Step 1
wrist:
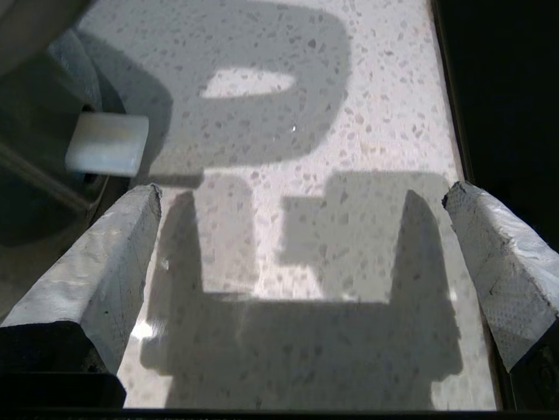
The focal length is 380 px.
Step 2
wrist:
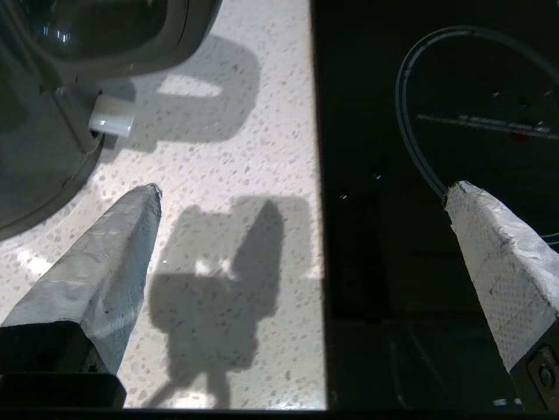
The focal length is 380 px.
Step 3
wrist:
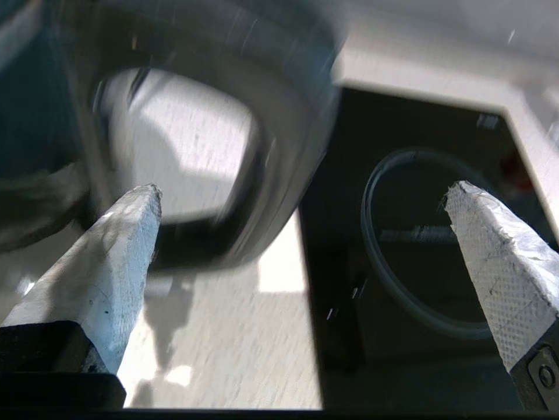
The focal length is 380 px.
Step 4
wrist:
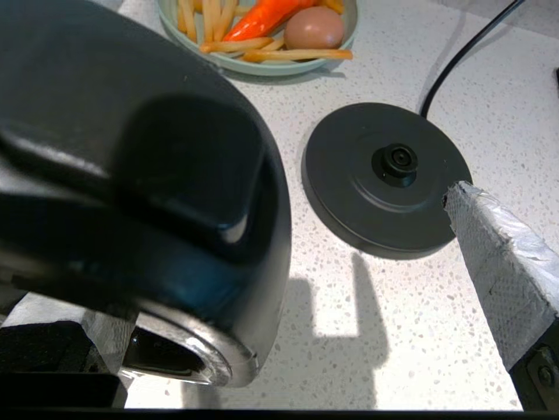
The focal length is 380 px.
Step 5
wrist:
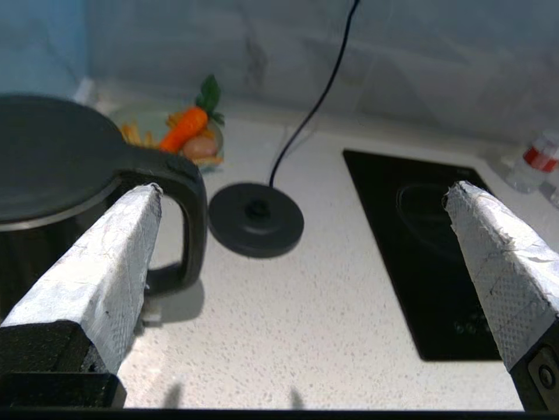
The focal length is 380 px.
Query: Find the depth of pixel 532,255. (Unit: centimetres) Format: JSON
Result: {"answer_cm": 9.0}
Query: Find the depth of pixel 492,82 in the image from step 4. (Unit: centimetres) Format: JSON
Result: {"answer_cm": 40.1}
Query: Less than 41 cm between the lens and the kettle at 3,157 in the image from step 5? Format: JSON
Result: {"answer": true}
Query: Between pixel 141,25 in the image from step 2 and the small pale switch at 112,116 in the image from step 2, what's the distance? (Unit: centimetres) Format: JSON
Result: {"answer_cm": 6.6}
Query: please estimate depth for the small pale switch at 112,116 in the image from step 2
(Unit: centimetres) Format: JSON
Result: {"answer_cm": 17.1}
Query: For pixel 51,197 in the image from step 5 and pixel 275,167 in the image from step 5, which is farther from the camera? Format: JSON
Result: {"answer": "pixel 275,167 in the image from step 5"}
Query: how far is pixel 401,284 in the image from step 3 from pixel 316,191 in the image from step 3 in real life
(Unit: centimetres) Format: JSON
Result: {"answer_cm": 11.1}
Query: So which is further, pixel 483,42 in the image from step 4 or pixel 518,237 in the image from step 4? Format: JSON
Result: {"answer": "pixel 483,42 in the image from step 4"}
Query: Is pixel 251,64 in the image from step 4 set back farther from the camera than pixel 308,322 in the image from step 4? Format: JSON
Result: {"answer": true}
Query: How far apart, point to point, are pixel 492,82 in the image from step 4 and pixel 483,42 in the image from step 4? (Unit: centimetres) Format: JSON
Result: {"answer_cm": 6.2}
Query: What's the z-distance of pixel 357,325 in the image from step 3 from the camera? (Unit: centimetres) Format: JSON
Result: {"answer_cm": 30.2}
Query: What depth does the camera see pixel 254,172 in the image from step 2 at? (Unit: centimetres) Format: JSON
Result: {"answer_cm": 23.4}
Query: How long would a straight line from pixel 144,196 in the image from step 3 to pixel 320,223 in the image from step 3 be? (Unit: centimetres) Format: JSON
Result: {"answer_cm": 23.5}
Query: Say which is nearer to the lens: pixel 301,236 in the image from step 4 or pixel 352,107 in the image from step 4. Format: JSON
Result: {"answer": "pixel 301,236 in the image from step 4"}
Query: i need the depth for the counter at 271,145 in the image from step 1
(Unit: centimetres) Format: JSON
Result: {"answer_cm": 15.3}
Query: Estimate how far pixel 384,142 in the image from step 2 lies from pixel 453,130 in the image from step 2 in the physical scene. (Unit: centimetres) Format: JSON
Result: {"answer_cm": 6.5}
